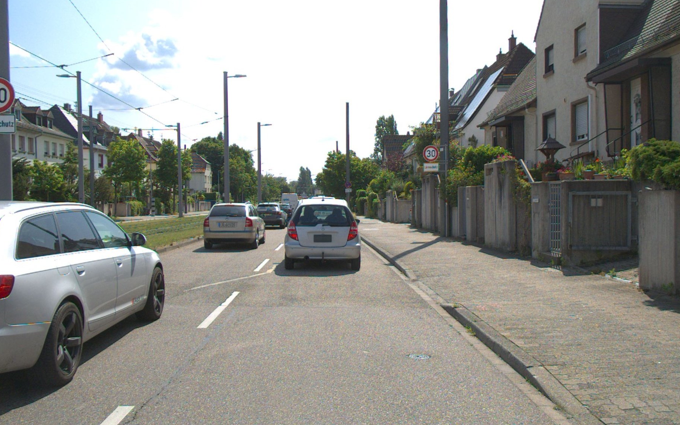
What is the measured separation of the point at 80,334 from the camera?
5.12 metres

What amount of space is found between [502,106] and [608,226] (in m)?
21.1

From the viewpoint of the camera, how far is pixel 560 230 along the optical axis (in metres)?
13.3

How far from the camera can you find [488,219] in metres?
18.5

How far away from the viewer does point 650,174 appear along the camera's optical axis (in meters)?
9.48

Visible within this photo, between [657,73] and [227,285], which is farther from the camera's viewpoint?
[657,73]

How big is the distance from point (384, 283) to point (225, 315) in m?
4.11

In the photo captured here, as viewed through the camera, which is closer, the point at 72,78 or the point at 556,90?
the point at 556,90

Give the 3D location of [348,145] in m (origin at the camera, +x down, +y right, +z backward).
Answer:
(-6.39, 0.84, -60.67)

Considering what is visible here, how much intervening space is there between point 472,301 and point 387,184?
44638 mm

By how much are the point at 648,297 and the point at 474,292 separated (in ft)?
8.79

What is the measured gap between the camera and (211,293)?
10.1 meters

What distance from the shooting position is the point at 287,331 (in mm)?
7142

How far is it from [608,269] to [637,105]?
8.89 meters

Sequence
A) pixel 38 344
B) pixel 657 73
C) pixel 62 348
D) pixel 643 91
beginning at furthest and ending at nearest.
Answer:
pixel 643 91
pixel 657 73
pixel 62 348
pixel 38 344

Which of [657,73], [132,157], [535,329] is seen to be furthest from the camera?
[132,157]

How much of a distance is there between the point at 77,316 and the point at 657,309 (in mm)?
6815

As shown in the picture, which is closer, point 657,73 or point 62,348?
point 62,348

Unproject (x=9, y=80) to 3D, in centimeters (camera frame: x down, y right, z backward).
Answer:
(-220, -576, -1054)

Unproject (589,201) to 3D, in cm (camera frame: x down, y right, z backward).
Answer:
(-22, 501, -1218)

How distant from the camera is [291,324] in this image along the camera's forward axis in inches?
299

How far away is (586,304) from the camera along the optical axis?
8.12 metres

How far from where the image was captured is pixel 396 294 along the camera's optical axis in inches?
405
